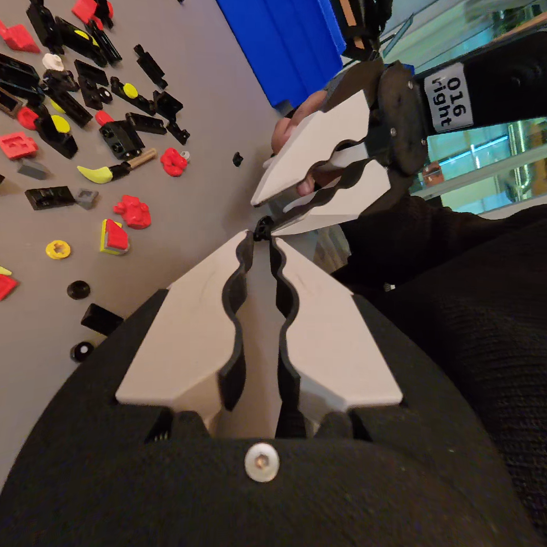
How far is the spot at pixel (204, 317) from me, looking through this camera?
0.086 metres.

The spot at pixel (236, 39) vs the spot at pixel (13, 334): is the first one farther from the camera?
Yes.

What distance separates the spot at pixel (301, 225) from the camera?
0.159 metres.

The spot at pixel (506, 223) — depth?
0.342 metres.

